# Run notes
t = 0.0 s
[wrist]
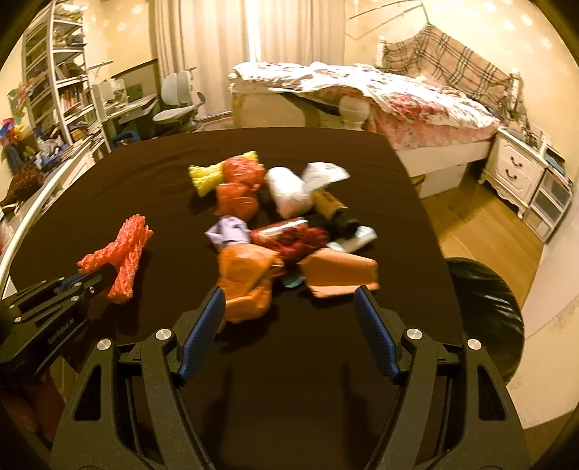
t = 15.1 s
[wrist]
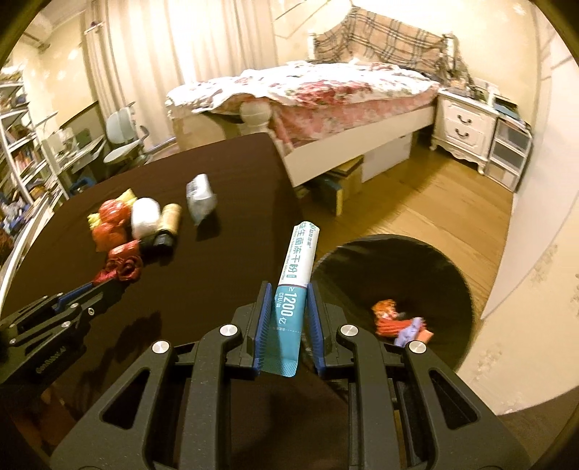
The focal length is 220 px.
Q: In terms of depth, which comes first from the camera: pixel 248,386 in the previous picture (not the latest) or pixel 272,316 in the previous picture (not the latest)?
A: Between pixel 248,386 in the previous picture (not the latest) and pixel 272,316 in the previous picture (not the latest), the one that comes first in depth is pixel 248,386 in the previous picture (not the latest).
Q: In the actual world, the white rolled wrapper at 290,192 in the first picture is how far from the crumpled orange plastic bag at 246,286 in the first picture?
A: distance from the white rolled wrapper at 290,192 in the first picture to the crumpled orange plastic bag at 246,286 in the first picture is roughly 0.105 meters
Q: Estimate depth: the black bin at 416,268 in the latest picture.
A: The black bin at 416,268 in the latest picture sits 0.340 meters from the camera.
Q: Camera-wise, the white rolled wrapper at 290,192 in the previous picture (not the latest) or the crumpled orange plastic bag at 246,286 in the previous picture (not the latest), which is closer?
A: Of the white rolled wrapper at 290,192 in the previous picture (not the latest) and the crumpled orange plastic bag at 246,286 in the previous picture (not the latest), the one in front from the camera's view is the crumpled orange plastic bag.
